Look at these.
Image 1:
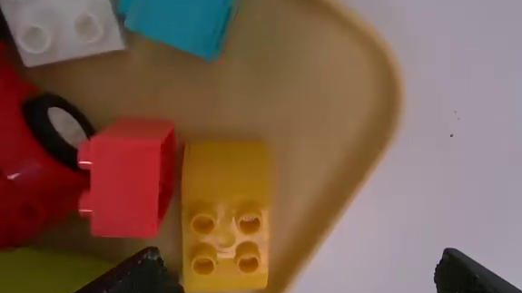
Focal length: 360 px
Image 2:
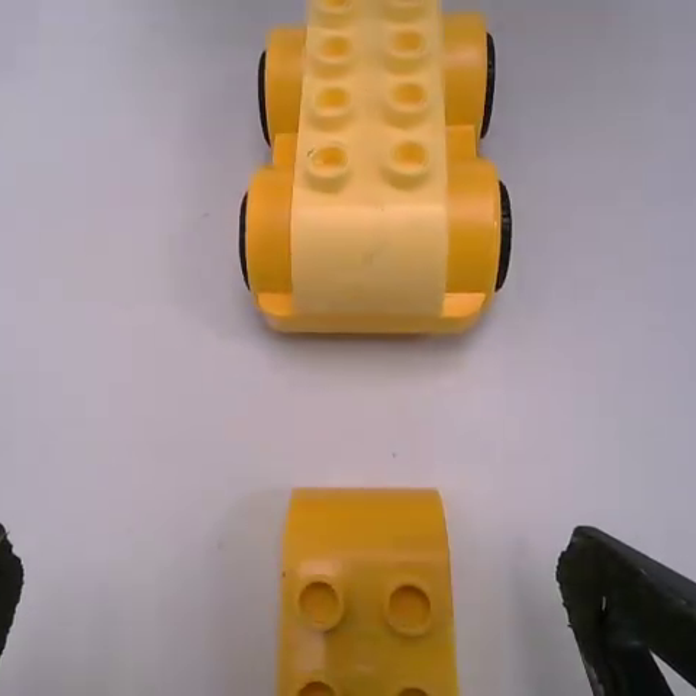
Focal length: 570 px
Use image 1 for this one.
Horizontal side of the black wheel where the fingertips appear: right
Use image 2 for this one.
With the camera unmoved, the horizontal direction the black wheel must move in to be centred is left.
